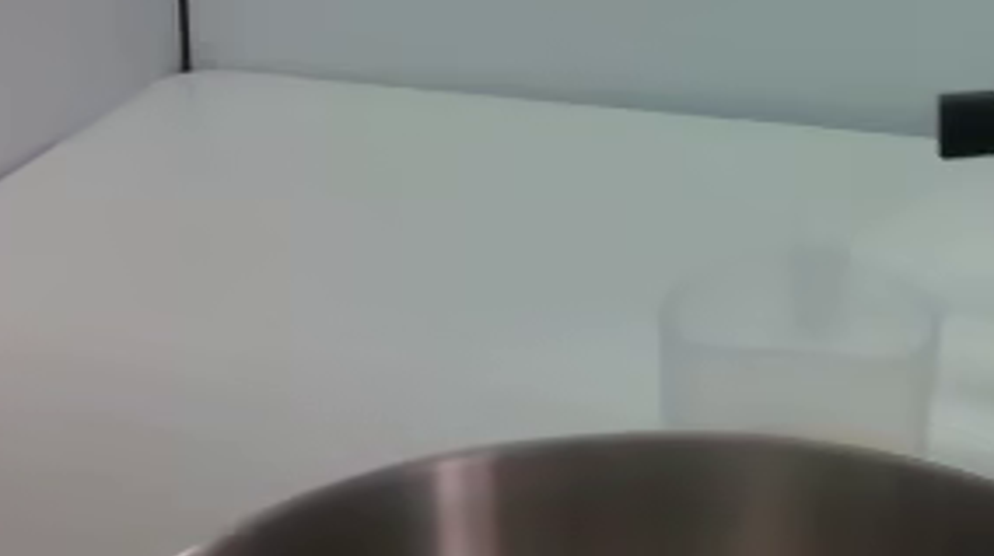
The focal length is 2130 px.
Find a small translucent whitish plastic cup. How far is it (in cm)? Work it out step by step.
Position in the image: (803, 344)
Opposite edges: (664, 327), (936, 356)
Apparent size = sqrt((936 - 664)**2 + (356 - 327)**2) = 274 px
Real size ~ 6.7 cm
Depth = focal length * real size / apparent size = 2130 * 6.7 / 274 = 52.1 cm
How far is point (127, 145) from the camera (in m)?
0.855
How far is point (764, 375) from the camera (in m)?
0.510
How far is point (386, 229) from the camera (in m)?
0.778
